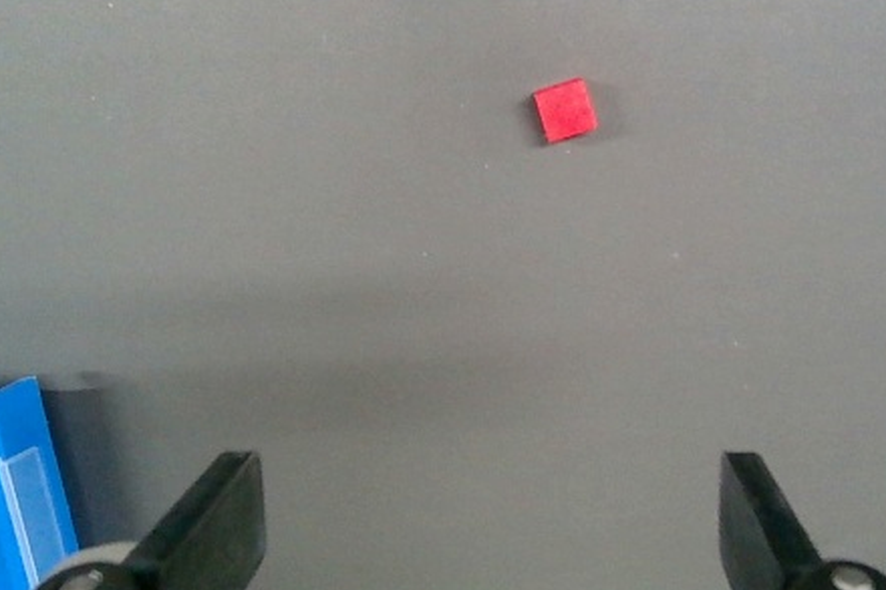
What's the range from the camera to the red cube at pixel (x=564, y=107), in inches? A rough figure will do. 22 in
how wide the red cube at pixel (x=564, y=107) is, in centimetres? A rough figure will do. 4 cm
